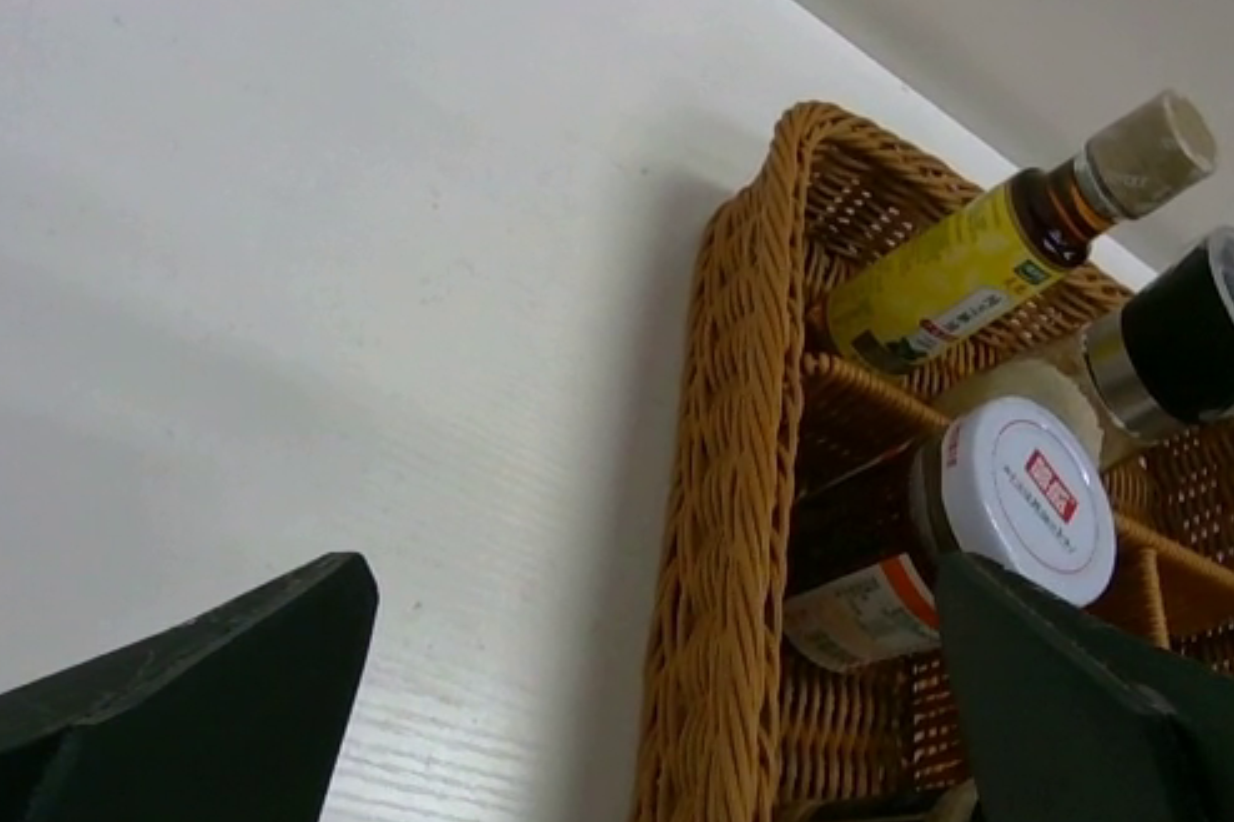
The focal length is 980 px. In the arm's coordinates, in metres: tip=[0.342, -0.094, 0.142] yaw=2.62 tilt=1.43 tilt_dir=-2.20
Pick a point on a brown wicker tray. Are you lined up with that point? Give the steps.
Brown wicker tray: at (753, 730)
Going straight down, the gripper lands at: (367, 747)
Error right in the image ≈ 0.073 m
Error up in the image ≈ 0.002 m
Image right, in the arm's axes = (cos(yaw), sin(yaw)) = (cos(2.62), sin(2.62)) = (-0.867, 0.498)
Image up, in the arm's axes = (-sin(yaw), cos(yaw)) = (-0.498, -0.867)
Move = error right · image right + error up · image up = 0.073 · (-0.867, 0.498) + 0.002 · (-0.498, -0.867) = (-0.064, 0.035) m
New position = tip + move = (0.342, -0.094) + (-0.064, 0.035) = (0.278, -0.059) m
Distance to move = √((-0.064)² + 0.035²) = 0.073 m
Lined up (within 0.02 m)? 0.073 ≥ 0.02, so no
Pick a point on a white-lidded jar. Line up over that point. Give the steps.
White-lidded jar: at (1002, 485)
Going straight down, the gripper lands at: (367, 747)
Error right in the image ≈ 0.125 m
Error up in the image ≈ 0.064 m
Image right, in the arm's axes = (cos(yaw), sin(yaw)) = (cos(2.62), sin(2.62)) = (-0.867, 0.498)
Image up, in the arm's axes = (-sin(yaw), cos(yaw)) = (-0.498, -0.867)
Move = error right · image right + error up · image up = 0.125 · (-0.867, 0.498) + 0.064 · (-0.498, -0.867) = (-0.140, 0.007) m
New position = tip + move = (0.342, -0.094) + (-0.140, 0.007) = (0.202, -0.087) m
Distance to move = √((-0.140)² + 0.007²) = 0.140 m
Lined up already (within 0.02 m)? 0.140 ≥ 0.02, so no
